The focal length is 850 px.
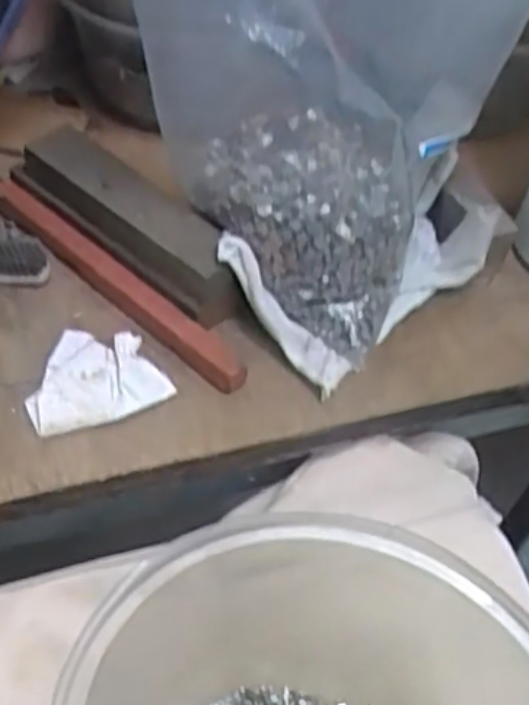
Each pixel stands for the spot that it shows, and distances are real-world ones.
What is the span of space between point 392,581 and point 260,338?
0.111m

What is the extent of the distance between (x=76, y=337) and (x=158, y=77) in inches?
5.78

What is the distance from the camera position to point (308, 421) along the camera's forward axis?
32.9 centimetres

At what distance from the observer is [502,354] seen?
371 millimetres

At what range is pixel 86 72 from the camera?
44.8 centimetres

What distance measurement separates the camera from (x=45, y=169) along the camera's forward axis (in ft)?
1.239

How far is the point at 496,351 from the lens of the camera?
0.372 m

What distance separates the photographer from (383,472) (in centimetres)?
34.8

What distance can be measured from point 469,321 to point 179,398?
13.7cm

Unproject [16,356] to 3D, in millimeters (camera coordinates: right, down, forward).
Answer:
(-99, 3, 333)

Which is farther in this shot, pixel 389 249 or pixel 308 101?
pixel 308 101

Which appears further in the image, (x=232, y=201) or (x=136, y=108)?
(x=136, y=108)

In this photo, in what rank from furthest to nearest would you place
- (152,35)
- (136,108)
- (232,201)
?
(136,108)
(152,35)
(232,201)

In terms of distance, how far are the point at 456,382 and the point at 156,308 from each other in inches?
4.97

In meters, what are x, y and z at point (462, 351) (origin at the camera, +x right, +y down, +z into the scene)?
(0.083, 0.002, 0.370)

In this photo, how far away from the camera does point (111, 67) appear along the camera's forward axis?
1.411ft

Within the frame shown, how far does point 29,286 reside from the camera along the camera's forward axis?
0.361 metres

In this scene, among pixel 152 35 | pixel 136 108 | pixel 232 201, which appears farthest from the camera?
pixel 136 108

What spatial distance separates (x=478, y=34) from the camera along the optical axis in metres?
0.366

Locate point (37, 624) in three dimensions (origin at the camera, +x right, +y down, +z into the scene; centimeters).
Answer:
(-7.7, 9.3, 27.3)

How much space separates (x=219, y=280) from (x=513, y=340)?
0.133 meters

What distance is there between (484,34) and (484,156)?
11.1 centimetres
